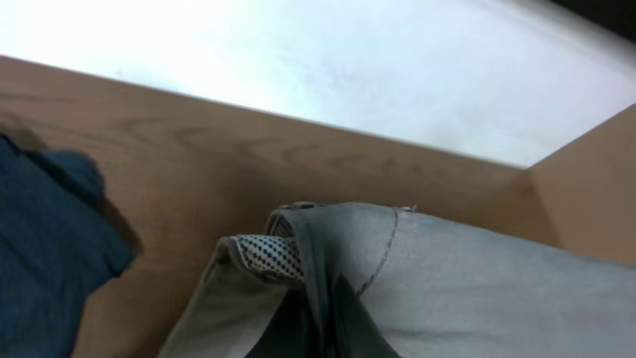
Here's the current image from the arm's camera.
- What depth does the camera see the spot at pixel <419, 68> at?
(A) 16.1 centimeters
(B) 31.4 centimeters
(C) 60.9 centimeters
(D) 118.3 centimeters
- C
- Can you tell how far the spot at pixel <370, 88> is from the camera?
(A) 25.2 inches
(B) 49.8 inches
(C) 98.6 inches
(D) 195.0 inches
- A
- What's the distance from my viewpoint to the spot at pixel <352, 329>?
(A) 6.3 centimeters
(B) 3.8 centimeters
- A
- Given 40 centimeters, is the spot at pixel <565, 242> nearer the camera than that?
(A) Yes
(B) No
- B
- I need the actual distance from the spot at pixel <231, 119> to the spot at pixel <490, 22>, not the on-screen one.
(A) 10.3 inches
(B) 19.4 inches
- B
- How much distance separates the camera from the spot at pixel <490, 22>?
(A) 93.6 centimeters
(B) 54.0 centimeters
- B
